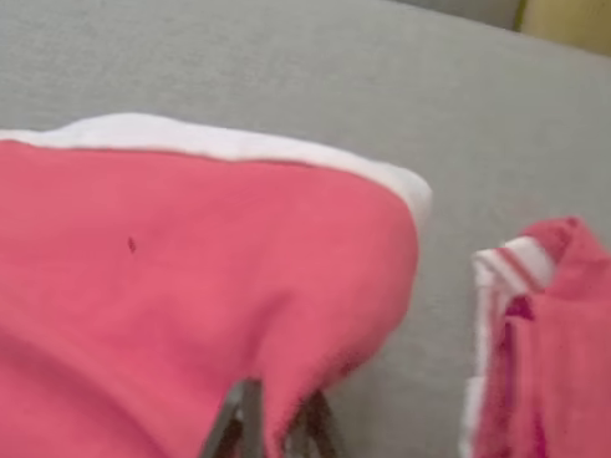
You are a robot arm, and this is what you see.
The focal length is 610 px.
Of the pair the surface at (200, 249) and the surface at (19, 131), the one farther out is the surface at (19, 131).
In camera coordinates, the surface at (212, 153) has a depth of 22.4 centimeters.
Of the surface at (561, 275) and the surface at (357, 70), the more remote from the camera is the surface at (357, 70).
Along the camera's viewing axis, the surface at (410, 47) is 32.2 centimeters out.
